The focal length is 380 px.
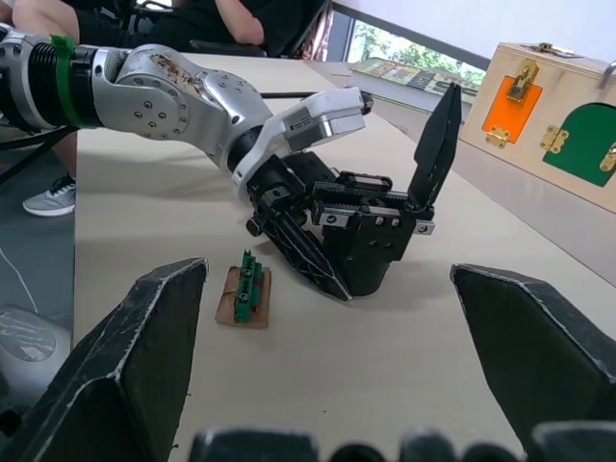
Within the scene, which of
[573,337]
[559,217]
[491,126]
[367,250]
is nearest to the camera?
[573,337]

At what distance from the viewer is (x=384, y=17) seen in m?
1.21

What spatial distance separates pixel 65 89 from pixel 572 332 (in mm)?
308

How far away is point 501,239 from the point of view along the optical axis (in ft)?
1.12

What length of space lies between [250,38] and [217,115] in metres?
1.09

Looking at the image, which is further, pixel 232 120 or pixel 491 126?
pixel 491 126

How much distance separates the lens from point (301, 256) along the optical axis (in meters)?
0.25

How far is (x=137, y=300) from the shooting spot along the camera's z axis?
2.78 inches

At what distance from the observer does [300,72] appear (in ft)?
2.27

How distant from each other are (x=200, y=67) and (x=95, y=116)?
85 mm

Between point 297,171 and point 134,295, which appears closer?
point 134,295

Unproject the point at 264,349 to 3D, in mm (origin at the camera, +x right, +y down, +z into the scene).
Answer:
(-25, 66, 209)

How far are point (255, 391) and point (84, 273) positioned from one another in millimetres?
131

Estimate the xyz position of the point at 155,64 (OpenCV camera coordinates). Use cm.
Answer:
(-10.7, -11.7, 26.2)

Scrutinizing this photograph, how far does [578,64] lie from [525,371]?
48.7 centimetres

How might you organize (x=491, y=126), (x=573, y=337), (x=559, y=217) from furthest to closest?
(x=491, y=126) → (x=559, y=217) → (x=573, y=337)

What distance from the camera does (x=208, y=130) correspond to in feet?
0.93

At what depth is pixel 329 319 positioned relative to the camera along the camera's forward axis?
9.20 inches

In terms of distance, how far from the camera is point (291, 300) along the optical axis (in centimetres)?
24.1

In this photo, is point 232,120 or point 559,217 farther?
point 559,217

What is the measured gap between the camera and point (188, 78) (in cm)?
27.4

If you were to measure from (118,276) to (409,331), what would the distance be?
184mm

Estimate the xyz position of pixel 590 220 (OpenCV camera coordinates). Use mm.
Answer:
(301, -12, 399)
